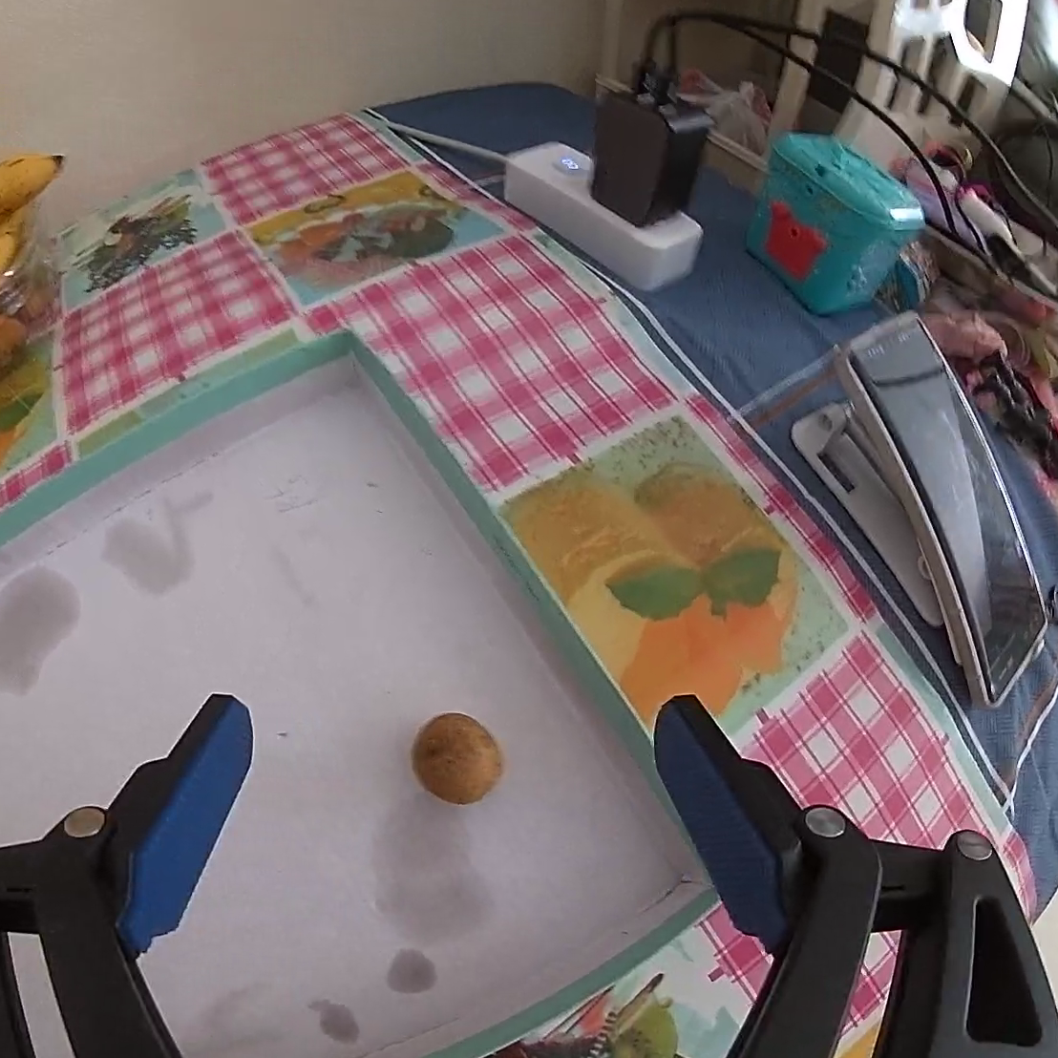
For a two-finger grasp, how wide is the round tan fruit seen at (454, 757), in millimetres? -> 26 mm
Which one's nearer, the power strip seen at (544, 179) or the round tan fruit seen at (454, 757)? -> the round tan fruit
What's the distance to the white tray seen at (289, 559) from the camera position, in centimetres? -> 20.1 cm
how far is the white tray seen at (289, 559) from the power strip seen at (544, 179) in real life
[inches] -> 9.6 in
